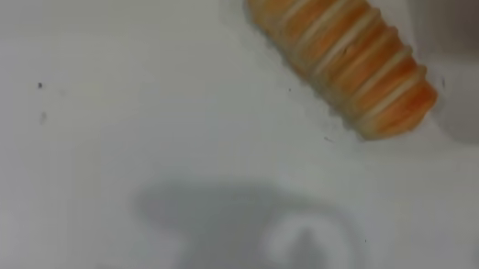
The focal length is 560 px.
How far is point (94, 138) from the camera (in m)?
0.376
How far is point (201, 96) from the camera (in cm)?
38.2
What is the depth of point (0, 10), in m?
0.372
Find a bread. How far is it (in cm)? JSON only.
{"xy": [345, 52], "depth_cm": 35.0}
